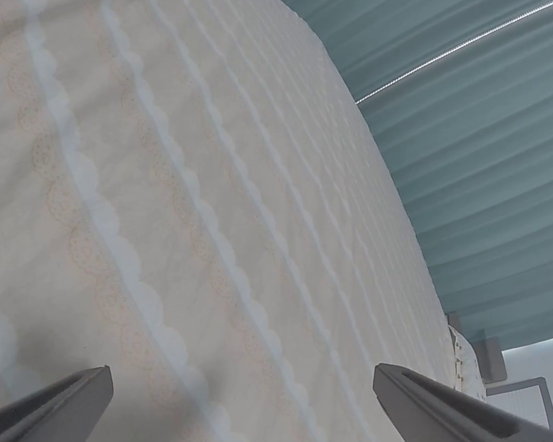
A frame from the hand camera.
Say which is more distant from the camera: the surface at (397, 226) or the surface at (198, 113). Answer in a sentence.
Given the surface at (397, 226) and the surface at (198, 113), the farther one from the lens is the surface at (397, 226).
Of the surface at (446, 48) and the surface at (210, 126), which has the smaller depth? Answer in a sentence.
Of the surface at (446, 48) and the surface at (210, 126), nearest the camera position is the surface at (210, 126).
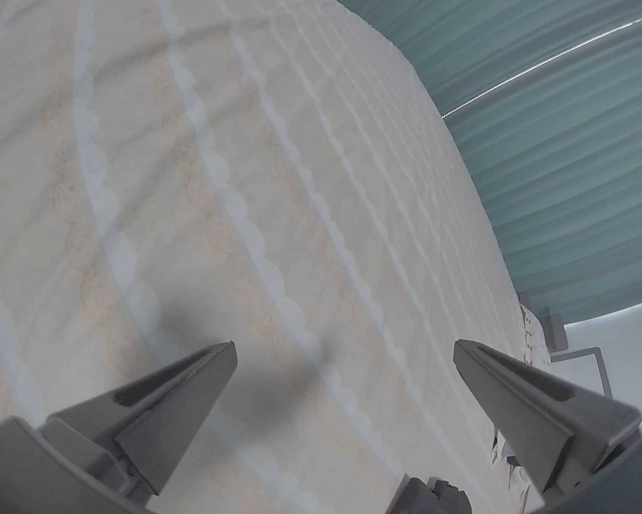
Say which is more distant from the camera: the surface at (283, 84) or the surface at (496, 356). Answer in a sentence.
Given the surface at (283, 84) and the surface at (496, 356), the farther one from the lens is the surface at (283, 84).
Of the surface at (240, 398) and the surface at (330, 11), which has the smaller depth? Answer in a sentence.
Of the surface at (240, 398) and the surface at (330, 11), nearest the camera position is the surface at (240, 398).
